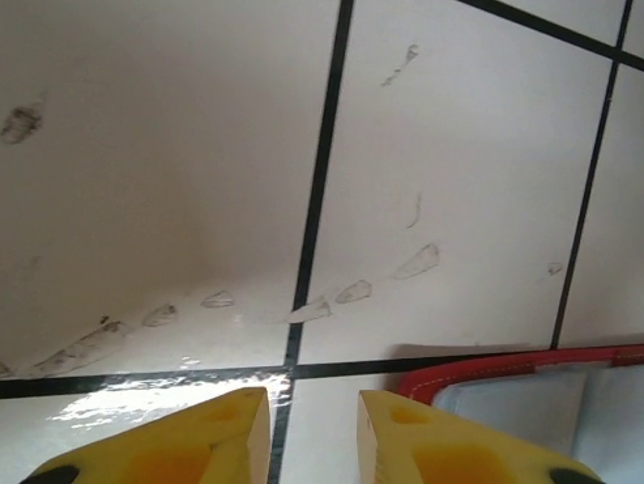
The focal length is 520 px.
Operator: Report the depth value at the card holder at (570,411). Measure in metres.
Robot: 0.177 m
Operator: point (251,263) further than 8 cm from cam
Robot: Yes
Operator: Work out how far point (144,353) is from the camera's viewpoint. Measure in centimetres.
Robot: 11.0 cm
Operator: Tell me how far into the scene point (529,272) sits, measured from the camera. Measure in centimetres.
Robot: 16.5 cm
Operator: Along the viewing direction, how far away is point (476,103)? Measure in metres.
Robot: 0.140 m
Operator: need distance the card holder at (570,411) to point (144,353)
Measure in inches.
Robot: 5.6 in
